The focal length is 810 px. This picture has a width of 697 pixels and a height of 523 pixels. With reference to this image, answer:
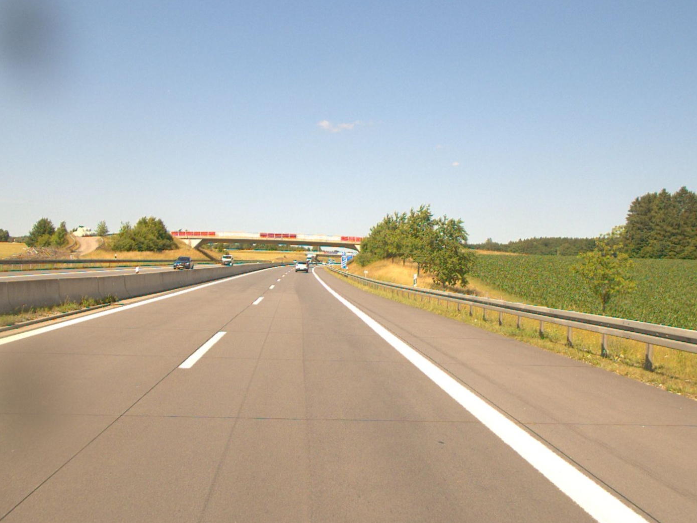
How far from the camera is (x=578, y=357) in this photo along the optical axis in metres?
14.7

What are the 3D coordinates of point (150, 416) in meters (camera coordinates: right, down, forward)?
(-1.94, 1.45, 7.92)

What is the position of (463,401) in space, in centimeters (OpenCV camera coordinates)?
(128, 149, 916)

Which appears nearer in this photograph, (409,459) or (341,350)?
(409,459)

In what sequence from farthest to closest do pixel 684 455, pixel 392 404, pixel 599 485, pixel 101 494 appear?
pixel 392 404 > pixel 684 455 > pixel 599 485 > pixel 101 494

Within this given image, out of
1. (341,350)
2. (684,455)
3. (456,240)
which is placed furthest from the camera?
(456,240)

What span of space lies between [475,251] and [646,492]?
7061 centimetres

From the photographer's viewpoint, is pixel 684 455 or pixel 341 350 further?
pixel 341 350

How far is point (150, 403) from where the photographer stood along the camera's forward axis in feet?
28.2

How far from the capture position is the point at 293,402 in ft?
29.3

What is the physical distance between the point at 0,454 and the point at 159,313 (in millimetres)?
16244

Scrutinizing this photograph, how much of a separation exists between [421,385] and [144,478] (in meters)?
5.46

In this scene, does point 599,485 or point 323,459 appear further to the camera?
point 323,459

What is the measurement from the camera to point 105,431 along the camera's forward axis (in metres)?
7.18

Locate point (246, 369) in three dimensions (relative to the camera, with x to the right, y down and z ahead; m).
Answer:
(-1.45, 1.47, 11.56)

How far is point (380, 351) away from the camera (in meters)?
14.4

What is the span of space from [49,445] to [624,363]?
10213 millimetres

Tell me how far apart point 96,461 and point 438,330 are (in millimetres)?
14365

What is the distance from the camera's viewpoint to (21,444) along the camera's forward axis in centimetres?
656

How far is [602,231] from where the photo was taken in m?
39.5

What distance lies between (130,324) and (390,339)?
5879 mm

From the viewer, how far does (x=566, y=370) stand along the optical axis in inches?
489

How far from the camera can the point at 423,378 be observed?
11.1 m
